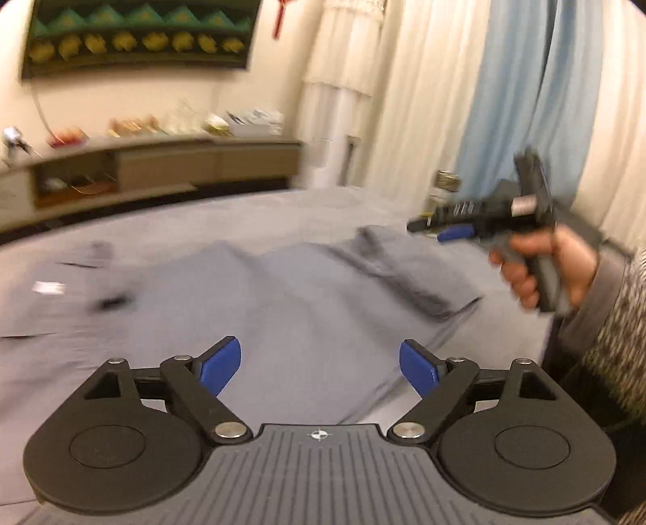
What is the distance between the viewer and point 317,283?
43.5 centimetres

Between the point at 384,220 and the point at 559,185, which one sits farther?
the point at 559,185

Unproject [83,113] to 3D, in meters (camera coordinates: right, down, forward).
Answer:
(-1.358, -0.910, 1.165)

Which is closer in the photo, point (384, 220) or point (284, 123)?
point (384, 220)

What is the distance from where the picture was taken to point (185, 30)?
1195 mm

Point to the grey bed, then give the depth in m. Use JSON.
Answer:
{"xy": [250, 218], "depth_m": 0.599}

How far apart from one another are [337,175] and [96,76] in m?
1.80

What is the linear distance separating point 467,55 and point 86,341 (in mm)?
2165

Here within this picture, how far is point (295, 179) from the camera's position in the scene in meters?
2.11

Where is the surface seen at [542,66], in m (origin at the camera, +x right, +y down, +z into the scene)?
(1.333, -1.234, 1.132)

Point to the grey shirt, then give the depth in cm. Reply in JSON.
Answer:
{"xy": [283, 307], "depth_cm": 37.7}

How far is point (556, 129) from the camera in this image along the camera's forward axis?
1.22m

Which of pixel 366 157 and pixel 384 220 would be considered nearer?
pixel 384 220

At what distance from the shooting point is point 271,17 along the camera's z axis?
152.4 cm

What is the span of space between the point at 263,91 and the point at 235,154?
65.8cm

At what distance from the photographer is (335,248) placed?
52.1 centimetres

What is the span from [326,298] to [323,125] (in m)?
1.82

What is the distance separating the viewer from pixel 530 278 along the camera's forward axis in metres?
0.27

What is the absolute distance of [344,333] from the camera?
0.36 meters
